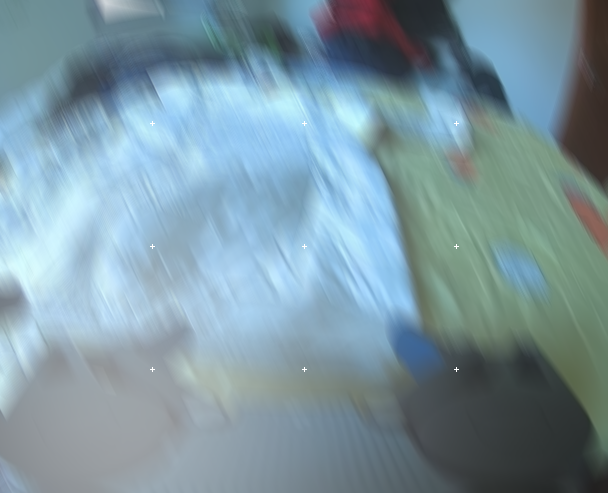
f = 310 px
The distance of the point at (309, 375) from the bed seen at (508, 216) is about 33.1 cm.
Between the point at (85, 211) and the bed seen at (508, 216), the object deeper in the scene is the bed seen at (508, 216).
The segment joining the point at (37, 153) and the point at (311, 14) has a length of 258.0 cm.
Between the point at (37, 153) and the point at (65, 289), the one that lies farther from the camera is the point at (37, 153).
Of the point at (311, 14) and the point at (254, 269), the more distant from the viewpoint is the point at (311, 14).
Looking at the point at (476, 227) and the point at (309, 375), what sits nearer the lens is the point at (309, 375).
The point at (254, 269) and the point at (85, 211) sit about 16.3 cm from each other.
